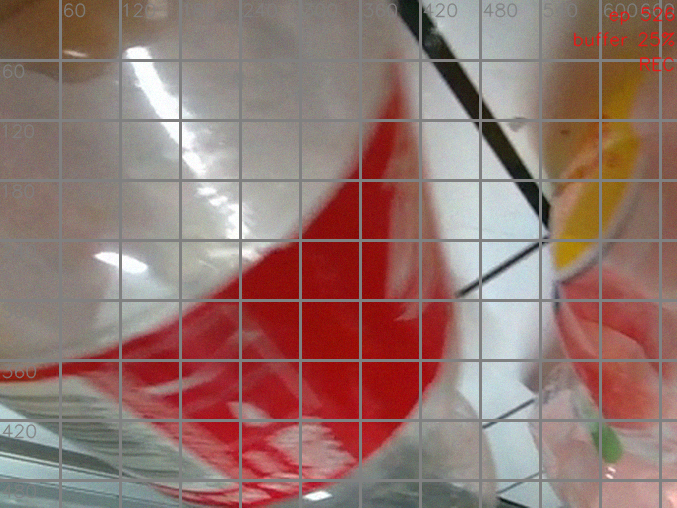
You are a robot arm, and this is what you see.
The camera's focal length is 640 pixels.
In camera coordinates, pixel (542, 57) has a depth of 126mm.
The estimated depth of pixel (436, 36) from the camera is 114mm.
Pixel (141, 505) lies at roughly 213mm from the camera.
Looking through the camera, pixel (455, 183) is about 144mm away.
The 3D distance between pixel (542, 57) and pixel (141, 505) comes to 187mm.
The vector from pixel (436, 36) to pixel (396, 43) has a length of 7mm.
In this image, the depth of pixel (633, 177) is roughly 116mm.
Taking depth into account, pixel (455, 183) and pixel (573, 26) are 37mm apart.
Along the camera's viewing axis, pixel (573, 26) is 123mm out.
